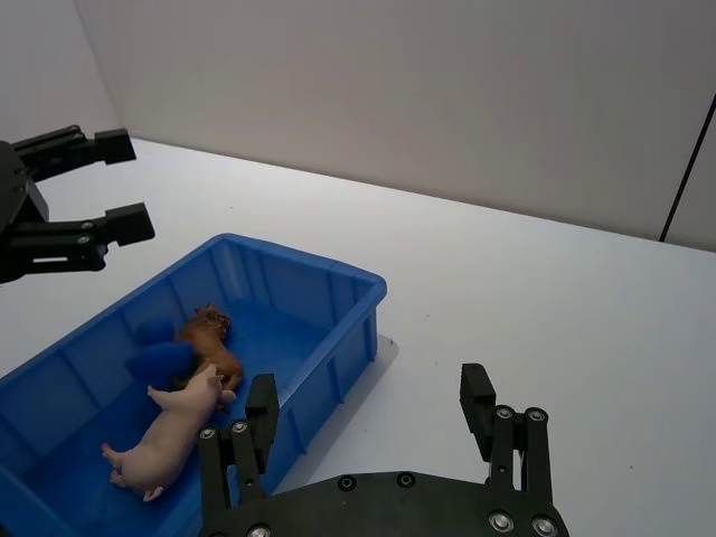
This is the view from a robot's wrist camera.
Q: Distance from camera to the rectangular bright blue plastic box at <281, 293>: does it exceed 0.97 m? Reply YES or NO.
A: NO
Q: Find the real distance, not the image one, between the spot at <299, 182> and the small pale pink plastic pig at <169, 430>.
A: 0.434 m
Q: How far does the small pale pink plastic pig at <169, 430> lie from the point of view of this shot?
A: 0.278 m
Q: What distance is the flat plain white table at <537, 303> from the camera at?
A: 0.405 m
Q: Distance of the flat plain white table at <537, 303> relative to the rectangular bright blue plastic box at <281, 293>?
A: 0.235 m
